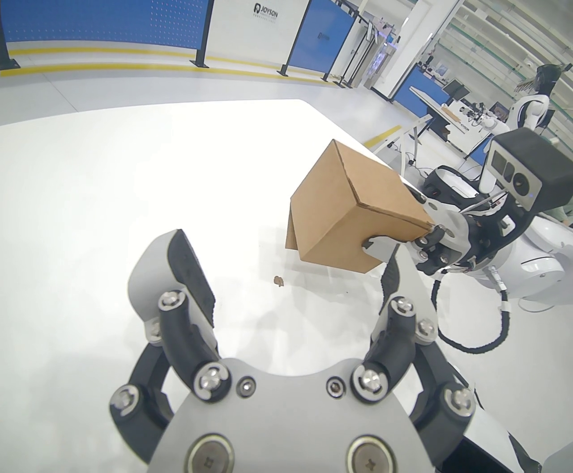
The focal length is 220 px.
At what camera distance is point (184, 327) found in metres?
0.07

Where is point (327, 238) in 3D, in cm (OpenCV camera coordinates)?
(2.9, 0.2, 17.6)

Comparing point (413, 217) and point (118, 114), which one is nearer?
point (413, 217)

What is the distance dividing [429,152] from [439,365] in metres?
4.60

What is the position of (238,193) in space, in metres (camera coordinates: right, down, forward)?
(-0.076, -0.062, 0.302)

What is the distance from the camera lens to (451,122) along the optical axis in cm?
163.6

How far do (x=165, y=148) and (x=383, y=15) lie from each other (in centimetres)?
631.5

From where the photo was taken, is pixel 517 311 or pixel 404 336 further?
pixel 517 311

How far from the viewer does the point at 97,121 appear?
262mm

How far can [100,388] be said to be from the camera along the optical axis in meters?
0.13

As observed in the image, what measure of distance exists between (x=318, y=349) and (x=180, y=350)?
0.593 feet

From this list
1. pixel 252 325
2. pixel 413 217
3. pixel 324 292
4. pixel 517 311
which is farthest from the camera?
pixel 517 311

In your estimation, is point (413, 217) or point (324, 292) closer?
point (413, 217)

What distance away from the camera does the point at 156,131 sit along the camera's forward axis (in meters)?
0.30

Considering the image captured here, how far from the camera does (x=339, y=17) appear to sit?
2874 mm

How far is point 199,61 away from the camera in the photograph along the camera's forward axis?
198.5cm

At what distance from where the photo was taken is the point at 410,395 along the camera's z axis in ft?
0.74

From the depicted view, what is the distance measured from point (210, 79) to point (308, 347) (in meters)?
2.52

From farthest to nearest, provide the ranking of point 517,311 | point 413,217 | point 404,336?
point 517,311
point 413,217
point 404,336

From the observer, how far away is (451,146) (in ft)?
14.15

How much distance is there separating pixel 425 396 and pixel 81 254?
0.25 m

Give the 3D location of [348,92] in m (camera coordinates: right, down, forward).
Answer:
(1.092, -2.837, 4.099)

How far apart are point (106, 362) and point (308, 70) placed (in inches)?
180.64
